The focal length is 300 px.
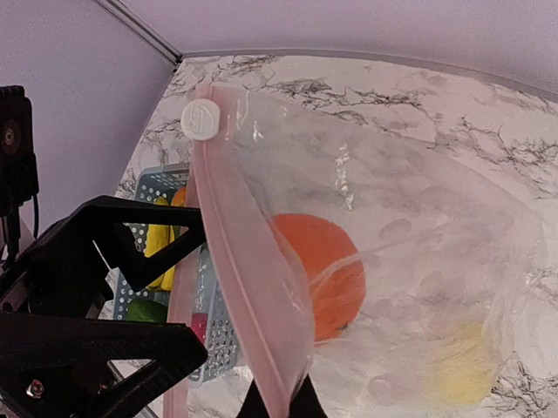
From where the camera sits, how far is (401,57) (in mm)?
396

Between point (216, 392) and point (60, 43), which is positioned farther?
point (60, 43)

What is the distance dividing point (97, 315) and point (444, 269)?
13.21 inches

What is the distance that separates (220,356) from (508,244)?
1.230 ft

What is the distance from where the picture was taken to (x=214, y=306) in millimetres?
336

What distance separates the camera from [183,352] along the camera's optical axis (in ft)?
0.27

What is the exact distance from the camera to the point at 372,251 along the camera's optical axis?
34.7 cm

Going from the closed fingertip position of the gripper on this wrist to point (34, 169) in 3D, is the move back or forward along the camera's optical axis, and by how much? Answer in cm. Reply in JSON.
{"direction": "forward", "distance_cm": 2.1}

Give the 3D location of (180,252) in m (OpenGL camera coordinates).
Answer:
(-0.055, -0.028, -0.176)

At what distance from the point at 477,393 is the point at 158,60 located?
939 millimetres

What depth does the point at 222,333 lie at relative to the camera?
35.1cm

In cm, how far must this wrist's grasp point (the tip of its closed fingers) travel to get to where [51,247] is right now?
11.7

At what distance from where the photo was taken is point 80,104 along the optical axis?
1.909 ft

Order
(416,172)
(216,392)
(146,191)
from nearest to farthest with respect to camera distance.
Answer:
(416,172) → (216,392) → (146,191)

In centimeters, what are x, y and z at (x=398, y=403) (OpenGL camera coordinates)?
(14.6, -22.9, -27.6)

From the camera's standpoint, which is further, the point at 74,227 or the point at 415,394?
the point at 415,394

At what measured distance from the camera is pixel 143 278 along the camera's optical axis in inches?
7.20

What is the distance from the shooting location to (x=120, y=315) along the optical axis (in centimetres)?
41.9

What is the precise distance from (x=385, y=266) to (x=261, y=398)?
304 millimetres

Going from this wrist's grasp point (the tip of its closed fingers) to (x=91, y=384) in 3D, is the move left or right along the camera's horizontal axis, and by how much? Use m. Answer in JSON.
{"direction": "left", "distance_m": 0.085}

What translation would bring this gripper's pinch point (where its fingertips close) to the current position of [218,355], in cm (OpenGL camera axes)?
(-6.8, -13.6, -24.9)

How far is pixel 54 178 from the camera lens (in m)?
0.58

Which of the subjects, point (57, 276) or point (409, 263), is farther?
point (409, 263)

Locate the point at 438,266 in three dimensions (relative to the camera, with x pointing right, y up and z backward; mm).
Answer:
(190, -68, -304)

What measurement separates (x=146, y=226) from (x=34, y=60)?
1.520 ft

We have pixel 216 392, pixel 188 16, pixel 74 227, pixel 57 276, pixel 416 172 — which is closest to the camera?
pixel 57 276
